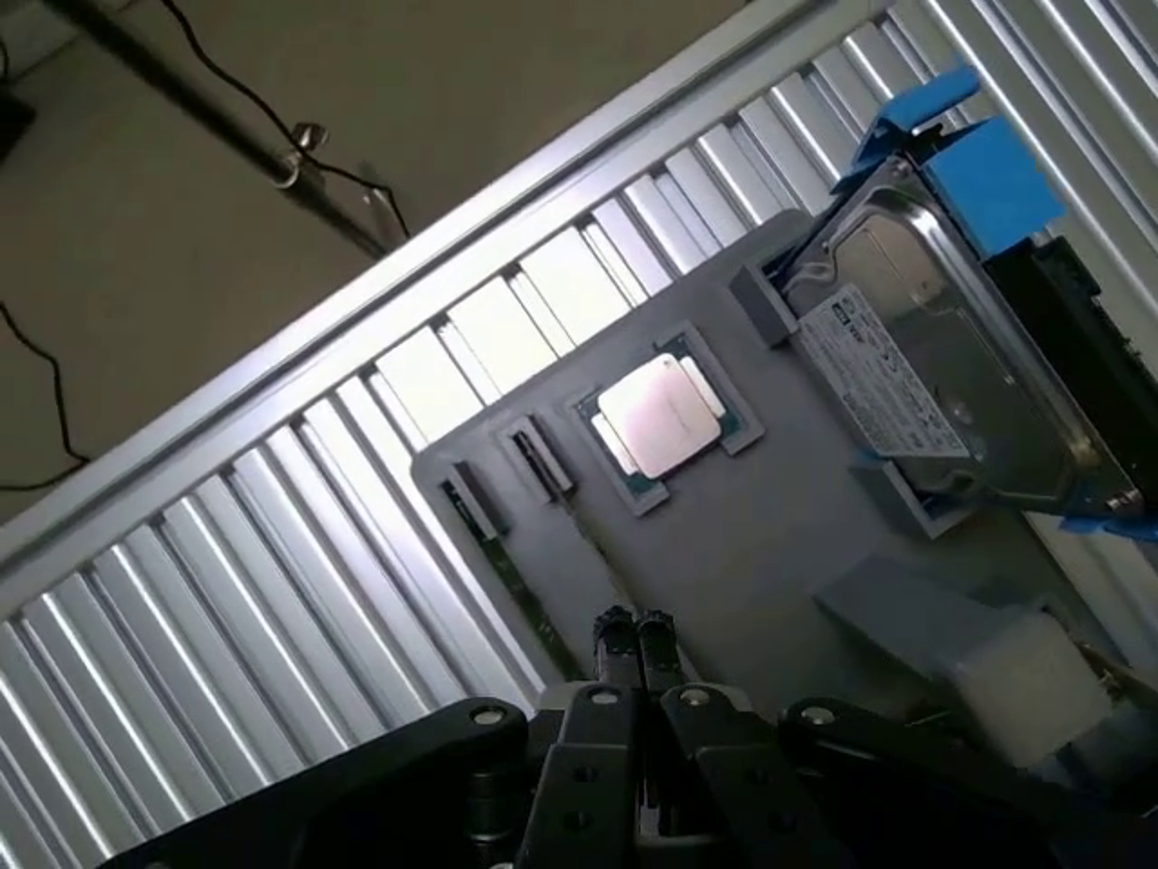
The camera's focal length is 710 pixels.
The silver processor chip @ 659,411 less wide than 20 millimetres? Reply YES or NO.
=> NO
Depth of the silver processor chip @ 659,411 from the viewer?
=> 293 millimetres
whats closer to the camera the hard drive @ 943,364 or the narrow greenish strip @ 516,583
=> the hard drive
